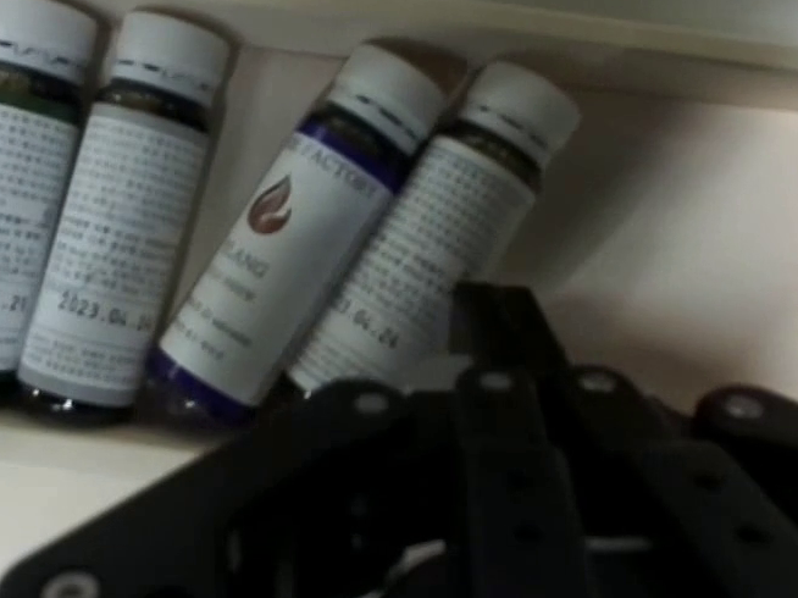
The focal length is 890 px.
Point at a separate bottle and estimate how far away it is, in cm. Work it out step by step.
Location: (333, 180)
Opposite edges: (186, 408), (408, 63)
Size in pixels = sqrt((408 - 186)^2 + (408 - 63)^2) = 410 px
True size ≈ 7.5 cm
Depth = focal length * true size / size in pixels = 890 * 7.5 / 410 = 16.3 cm
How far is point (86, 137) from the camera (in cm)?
16.9
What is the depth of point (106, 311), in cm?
16.5
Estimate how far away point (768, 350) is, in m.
0.182
